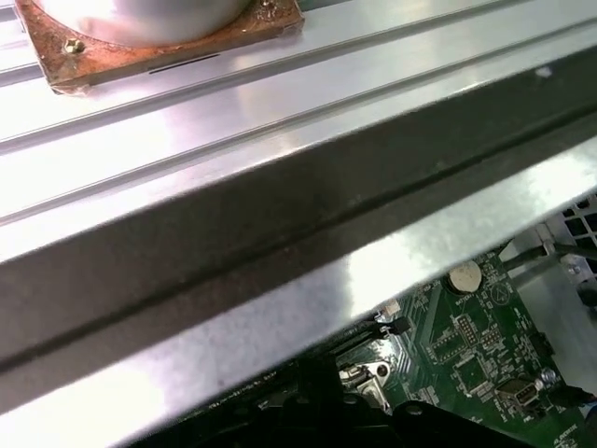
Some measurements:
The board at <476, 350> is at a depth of 20.0 cm.
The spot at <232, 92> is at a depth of 22.8 cm.
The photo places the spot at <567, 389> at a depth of 20.0 cm.
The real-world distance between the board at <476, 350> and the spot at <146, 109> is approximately 23.0 cm.
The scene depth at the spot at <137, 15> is 19.7 cm.
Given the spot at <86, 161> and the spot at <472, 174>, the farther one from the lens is the spot at <86, 161>.
